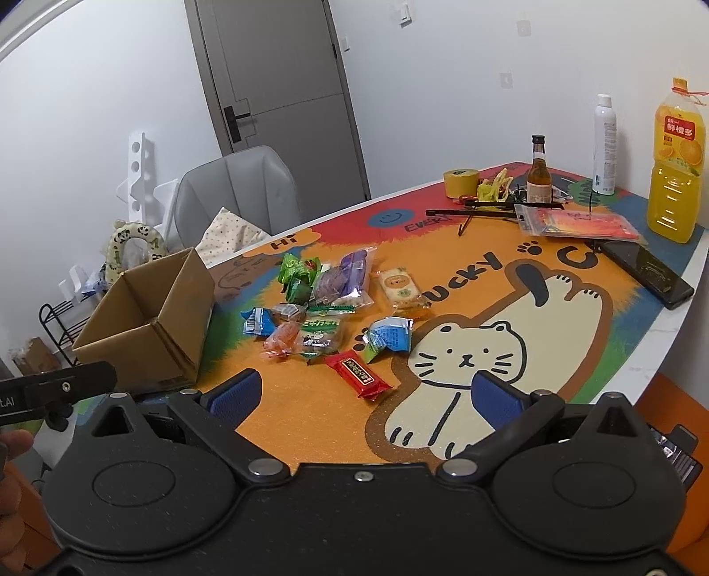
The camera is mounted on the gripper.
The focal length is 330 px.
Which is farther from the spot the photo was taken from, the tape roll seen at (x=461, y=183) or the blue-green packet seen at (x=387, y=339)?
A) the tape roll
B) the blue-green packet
A
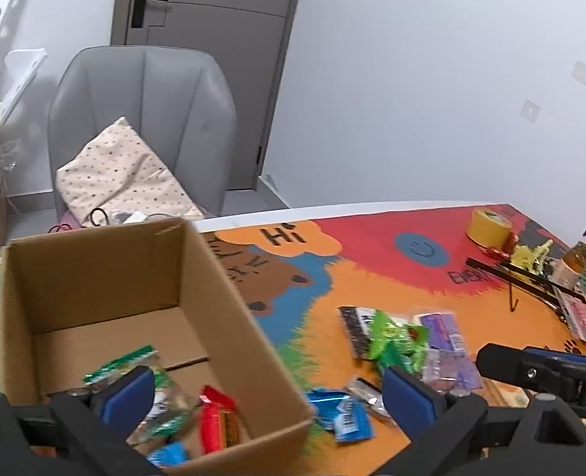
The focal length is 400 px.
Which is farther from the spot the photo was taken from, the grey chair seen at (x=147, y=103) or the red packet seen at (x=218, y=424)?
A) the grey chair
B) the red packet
A
